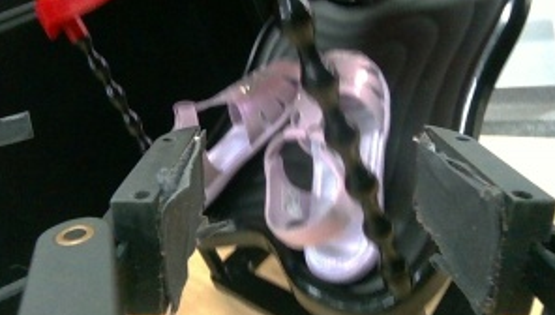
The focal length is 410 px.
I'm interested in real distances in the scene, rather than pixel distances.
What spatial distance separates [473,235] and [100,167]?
4.080ft

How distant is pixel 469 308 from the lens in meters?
0.303

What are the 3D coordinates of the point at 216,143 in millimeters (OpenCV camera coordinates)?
(-63, -15, 422)

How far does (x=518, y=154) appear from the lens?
0.439 meters

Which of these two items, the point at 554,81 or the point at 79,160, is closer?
the point at 79,160

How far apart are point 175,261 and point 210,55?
1414mm

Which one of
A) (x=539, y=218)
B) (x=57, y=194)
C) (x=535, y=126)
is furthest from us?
(x=535, y=126)

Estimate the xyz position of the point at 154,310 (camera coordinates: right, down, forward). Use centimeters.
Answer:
(-2.3, 2.9, 7.8)

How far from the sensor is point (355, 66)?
30.1 cm

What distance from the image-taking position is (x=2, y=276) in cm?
109.3

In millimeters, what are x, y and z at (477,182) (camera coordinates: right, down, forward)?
(38, 5, 78)

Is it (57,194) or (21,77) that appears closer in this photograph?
(21,77)

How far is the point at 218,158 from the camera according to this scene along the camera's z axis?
0.382m

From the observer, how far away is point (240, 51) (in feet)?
4.913

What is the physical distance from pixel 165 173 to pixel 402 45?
11.21 inches

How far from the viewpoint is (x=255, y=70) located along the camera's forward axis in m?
0.456

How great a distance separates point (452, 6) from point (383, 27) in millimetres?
59

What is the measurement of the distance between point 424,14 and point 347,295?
0.735 feet

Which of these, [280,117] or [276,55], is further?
[276,55]

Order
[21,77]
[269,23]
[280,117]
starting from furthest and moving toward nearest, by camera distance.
[21,77] > [269,23] > [280,117]

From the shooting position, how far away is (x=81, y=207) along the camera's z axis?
46.46 inches

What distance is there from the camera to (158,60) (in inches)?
51.63
